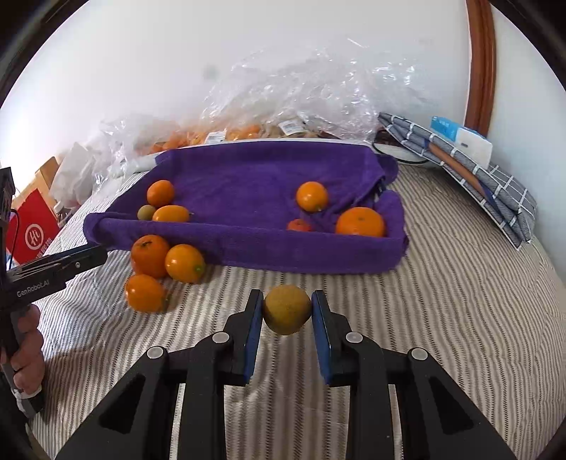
camera range gap point (182, 140) over point (391, 191) ... 24 centimetres
camera range gap point (172, 93) over point (440, 253) ... 20 centimetres
camera range gap point (142, 125) over point (393, 246) ... 19 centimetres
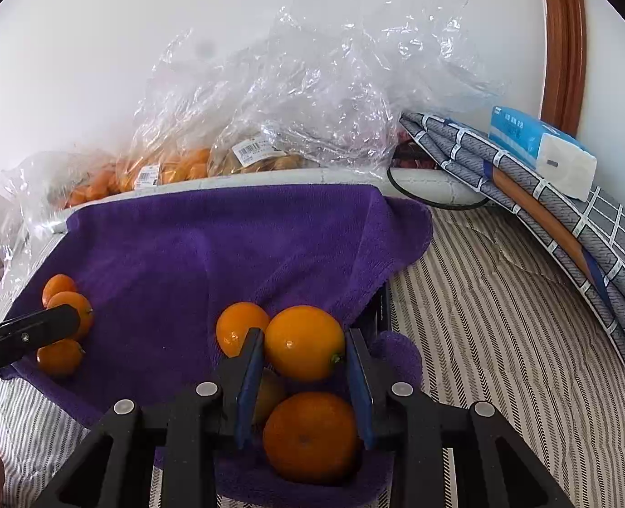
camera range gap point (437, 126) over point (201, 398) ... 16 centimetres
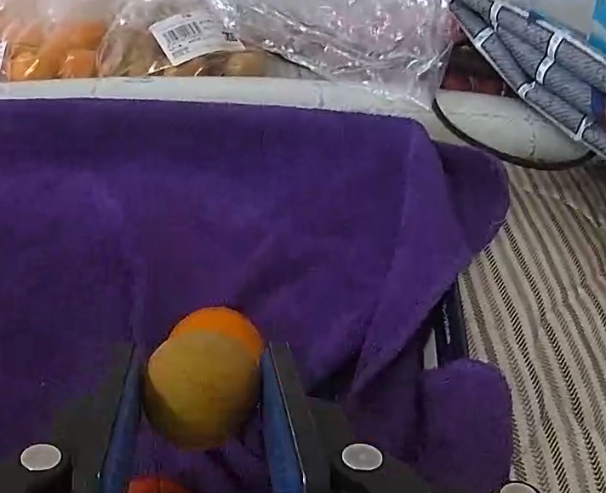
camera range gap point (108, 336) over point (61, 432) ... 10 centimetres
